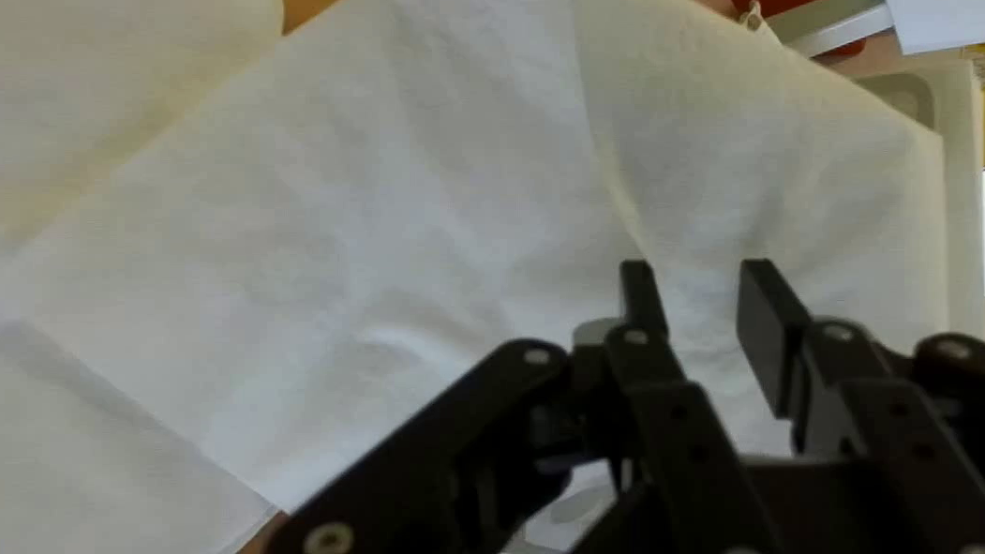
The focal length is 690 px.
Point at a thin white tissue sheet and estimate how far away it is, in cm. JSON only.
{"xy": [518, 126], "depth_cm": 16.9}
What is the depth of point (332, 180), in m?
0.159
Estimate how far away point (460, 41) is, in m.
0.161
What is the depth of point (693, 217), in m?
0.167
